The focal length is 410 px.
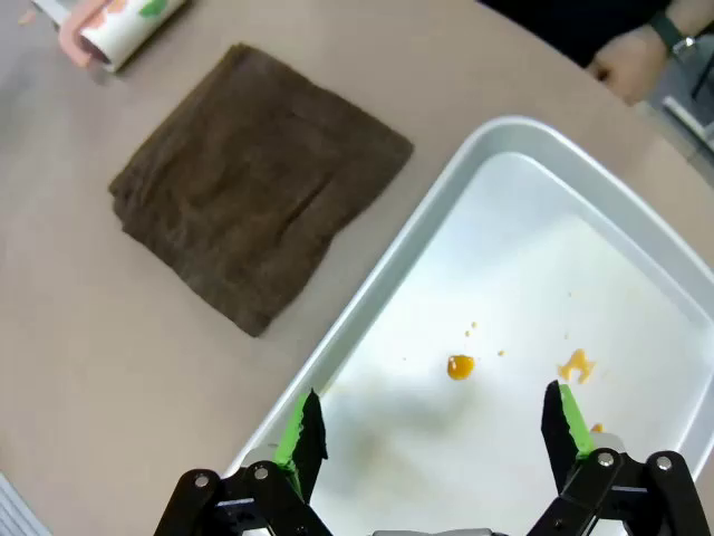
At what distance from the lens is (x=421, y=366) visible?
0.241 m

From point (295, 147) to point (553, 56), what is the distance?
0.232m

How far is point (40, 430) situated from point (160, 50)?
329 millimetres

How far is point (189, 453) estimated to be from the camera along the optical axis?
0.766 feet

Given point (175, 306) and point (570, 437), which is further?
point (175, 306)

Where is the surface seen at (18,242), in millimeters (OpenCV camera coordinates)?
(-282, -31, 262)

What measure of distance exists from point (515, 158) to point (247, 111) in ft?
0.626

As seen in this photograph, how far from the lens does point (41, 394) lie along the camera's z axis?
241 millimetres

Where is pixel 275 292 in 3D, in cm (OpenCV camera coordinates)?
(-4.5, 0.7, 23.9)

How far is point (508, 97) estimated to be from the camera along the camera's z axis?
270 millimetres

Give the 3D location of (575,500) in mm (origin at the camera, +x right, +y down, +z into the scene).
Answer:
(48, 47, 69)

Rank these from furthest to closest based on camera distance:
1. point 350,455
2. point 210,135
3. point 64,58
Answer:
point 64,58 > point 210,135 > point 350,455

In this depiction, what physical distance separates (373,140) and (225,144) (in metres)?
0.100

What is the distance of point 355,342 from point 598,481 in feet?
0.579

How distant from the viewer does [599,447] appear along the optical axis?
3.45 inches

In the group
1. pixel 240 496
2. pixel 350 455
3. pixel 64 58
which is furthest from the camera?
pixel 64 58

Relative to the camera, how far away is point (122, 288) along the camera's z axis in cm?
25.2

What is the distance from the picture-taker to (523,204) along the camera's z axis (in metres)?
0.257

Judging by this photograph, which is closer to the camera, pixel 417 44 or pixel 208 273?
pixel 208 273

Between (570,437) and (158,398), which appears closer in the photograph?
(570,437)

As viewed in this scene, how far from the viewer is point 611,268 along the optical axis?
0.248 metres

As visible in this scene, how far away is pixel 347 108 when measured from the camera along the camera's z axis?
0.859 feet
